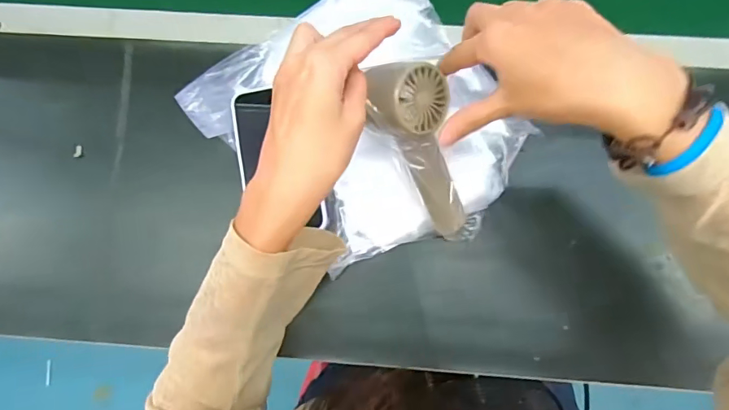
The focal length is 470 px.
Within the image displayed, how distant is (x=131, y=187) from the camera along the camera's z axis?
0.484 meters

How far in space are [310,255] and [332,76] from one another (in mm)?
126

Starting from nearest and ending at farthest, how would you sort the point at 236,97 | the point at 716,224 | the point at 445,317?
1. the point at 716,224
2. the point at 236,97
3. the point at 445,317

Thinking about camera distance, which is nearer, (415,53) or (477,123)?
(477,123)

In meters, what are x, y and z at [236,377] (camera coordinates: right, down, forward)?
(-0.091, 0.123, 0.332)

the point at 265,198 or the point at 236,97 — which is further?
the point at 236,97

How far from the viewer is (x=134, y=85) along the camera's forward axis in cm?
47.3

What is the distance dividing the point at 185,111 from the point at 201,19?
109 mm

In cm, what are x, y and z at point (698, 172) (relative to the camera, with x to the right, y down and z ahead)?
(18.4, -1.8, 25.7)

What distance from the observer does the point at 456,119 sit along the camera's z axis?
32.7cm

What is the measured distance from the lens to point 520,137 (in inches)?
17.16

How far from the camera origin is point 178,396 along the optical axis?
1.064 ft

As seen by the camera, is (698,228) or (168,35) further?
(168,35)

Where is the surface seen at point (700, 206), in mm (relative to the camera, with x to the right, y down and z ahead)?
(193, 1, 267)

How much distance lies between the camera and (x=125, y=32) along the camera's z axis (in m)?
0.471

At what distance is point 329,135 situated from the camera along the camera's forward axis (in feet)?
0.958

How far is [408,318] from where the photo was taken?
21.03 inches

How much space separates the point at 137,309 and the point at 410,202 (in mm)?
299

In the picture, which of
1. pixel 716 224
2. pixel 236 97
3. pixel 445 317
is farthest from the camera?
pixel 445 317

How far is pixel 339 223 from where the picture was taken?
1.470ft

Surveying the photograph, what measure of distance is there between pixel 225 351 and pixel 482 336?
11.88 inches

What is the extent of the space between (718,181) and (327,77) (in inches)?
8.94

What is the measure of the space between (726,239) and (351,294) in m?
0.355
